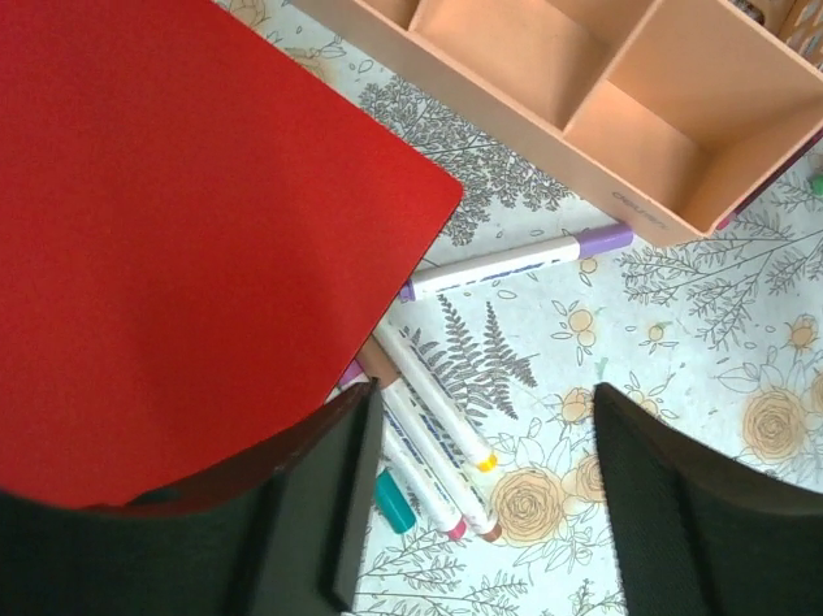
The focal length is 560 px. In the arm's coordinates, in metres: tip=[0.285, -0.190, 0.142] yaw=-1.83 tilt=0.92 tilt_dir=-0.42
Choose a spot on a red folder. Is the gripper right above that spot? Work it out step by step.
Red folder: at (193, 217)
Going straight down, the gripper lands at: (432, 364)
Offset right in the image ≈ -0.105 m
Offset up in the image ≈ 0.064 m
Image right, in the arm's axes = (cos(yaw), sin(yaw)) = (cos(-1.83), sin(-1.83)) = (-0.256, -0.967)
Image up, in the arm's axes = (-sin(yaw), cos(yaw)) = (0.967, -0.256)
Move = offset right · image right + offset up · image up = -0.105 · (-0.256, -0.967) + 0.064 · (0.967, -0.256) = (0.089, 0.085) m
Target = tip + move = (0.285, -0.190) + (0.089, 0.085) = (0.374, -0.105) m
Distance to move = √(0.089² + 0.085²) = 0.123 m
Lined up (within 0.02 m)? 0.123 ≥ 0.02, so no
